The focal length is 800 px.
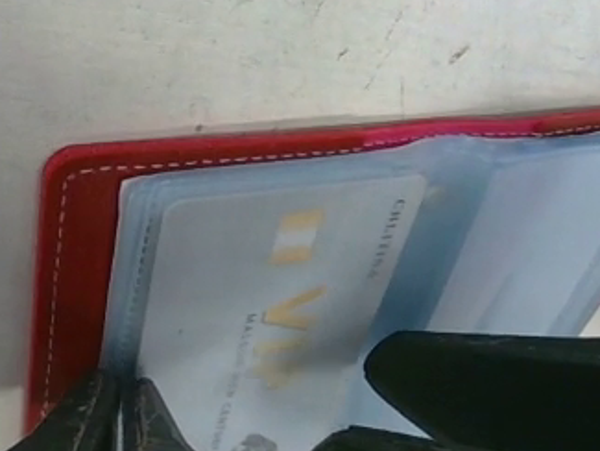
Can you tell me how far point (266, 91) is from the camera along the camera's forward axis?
0.135 metres

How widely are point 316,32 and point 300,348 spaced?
2.57 inches

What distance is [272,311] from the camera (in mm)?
156

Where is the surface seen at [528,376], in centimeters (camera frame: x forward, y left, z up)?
(16.8, -4.5, -3.0)

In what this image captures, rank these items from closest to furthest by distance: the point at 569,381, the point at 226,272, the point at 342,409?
the point at 226,272 → the point at 569,381 → the point at 342,409

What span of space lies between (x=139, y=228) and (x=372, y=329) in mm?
68

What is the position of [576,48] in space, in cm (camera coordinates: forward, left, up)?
(17.3, -5.3, 3.4)

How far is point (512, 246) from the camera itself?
190mm

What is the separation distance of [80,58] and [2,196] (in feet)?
0.079

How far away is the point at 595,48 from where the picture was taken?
0.176m

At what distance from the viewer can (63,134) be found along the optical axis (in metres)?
0.117

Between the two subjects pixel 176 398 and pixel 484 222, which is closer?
pixel 176 398

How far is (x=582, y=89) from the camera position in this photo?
18.3 cm

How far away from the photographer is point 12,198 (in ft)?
0.388

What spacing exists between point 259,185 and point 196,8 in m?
0.032

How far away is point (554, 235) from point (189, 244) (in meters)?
0.097

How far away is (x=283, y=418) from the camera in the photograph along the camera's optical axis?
0.583 feet

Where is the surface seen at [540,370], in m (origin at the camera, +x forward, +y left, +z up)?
(0.167, -0.046, -0.029)

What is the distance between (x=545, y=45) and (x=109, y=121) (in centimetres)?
8.9

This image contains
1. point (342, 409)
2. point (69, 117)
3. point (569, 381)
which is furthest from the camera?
point (342, 409)

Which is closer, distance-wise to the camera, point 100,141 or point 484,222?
point 100,141

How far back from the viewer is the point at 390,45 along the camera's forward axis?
0.475 feet
